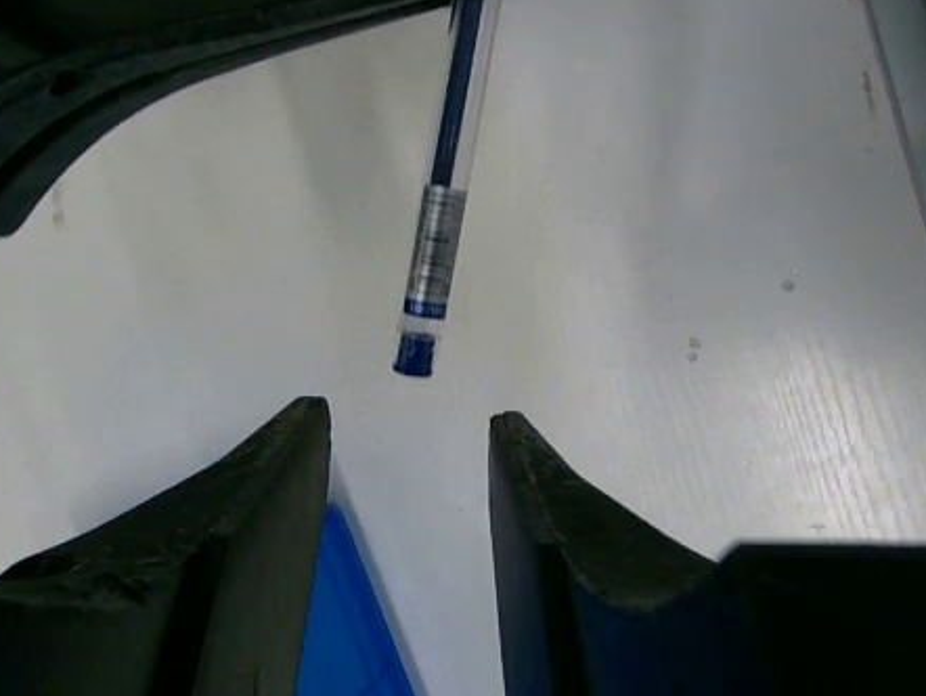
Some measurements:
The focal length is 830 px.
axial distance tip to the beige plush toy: Not visible
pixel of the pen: (447, 191)
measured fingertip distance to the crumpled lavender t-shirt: No crumpled lavender t-shirt in this image
